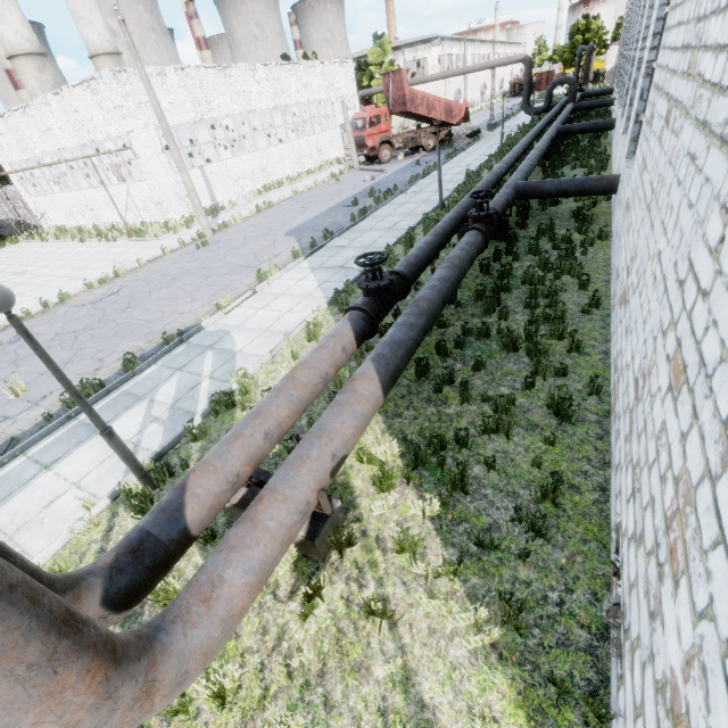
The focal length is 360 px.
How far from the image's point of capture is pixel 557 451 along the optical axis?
505 centimetres

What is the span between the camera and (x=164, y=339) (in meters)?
9.59

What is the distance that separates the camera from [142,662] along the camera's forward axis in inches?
97.3

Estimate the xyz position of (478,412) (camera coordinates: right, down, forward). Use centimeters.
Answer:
(185, 78, 589)

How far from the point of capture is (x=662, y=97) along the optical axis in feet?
18.5

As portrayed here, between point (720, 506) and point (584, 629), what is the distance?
8.11 feet

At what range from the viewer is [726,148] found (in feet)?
8.29

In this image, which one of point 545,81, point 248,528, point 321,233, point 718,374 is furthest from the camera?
point 545,81

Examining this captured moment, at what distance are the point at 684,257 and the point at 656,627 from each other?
281 centimetres

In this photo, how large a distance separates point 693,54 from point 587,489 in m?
5.10

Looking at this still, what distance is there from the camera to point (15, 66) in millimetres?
30094

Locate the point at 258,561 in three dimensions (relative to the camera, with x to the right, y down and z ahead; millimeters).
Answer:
(-954, 1790, 3301)

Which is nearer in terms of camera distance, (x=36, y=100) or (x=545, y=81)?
(x=36, y=100)

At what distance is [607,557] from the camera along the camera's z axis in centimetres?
388

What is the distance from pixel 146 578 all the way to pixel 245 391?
4084 millimetres

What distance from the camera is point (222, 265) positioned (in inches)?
581

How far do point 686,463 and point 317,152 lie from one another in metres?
38.4

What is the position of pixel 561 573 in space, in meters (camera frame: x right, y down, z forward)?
(2.08, 2.21, 3.83)

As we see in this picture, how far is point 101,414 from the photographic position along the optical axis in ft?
25.1

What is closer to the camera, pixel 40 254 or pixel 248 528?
pixel 248 528

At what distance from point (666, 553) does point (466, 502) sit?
245 centimetres

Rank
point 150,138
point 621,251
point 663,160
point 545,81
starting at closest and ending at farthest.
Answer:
point 663,160, point 621,251, point 150,138, point 545,81

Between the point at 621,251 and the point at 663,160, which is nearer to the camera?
the point at 663,160
